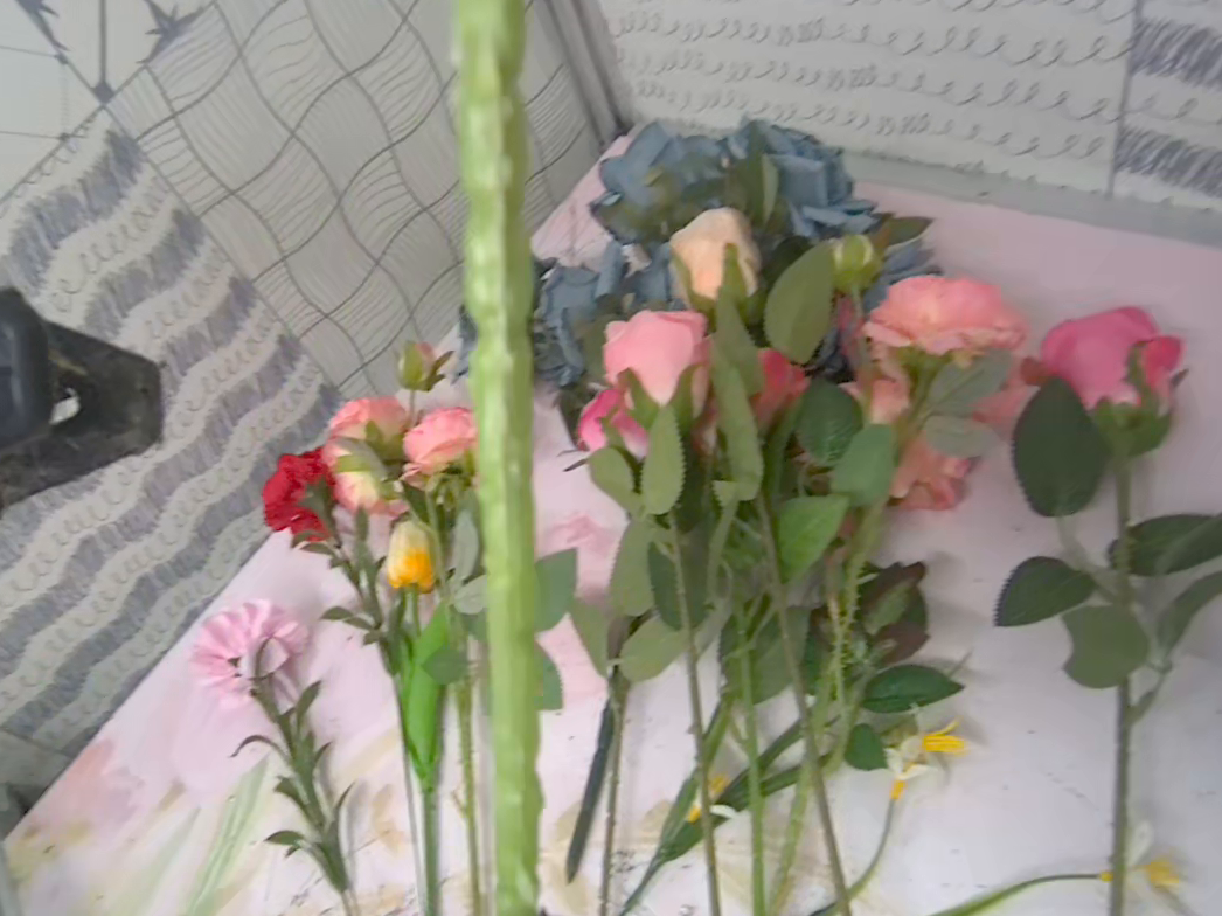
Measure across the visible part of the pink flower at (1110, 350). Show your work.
Actual size ≈ 3.9 cm
Endpoints: (1110, 401), (1111, 310)
Apparent size = sqrt((1111 - 1110)^2 + (401 - 310)^2) = 91 px
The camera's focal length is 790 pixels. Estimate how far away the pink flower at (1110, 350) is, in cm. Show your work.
Distance = focal length * actual size / apparent size = 790 * 3.9 / 91 = 33.9 cm
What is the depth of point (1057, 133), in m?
0.45
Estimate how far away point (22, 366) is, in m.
0.09
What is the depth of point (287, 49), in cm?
52.6
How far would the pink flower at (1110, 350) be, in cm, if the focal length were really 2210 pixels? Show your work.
Distance = focal length * actual size / apparent size = 2210 * 3.9 / 91 = 94.7 cm
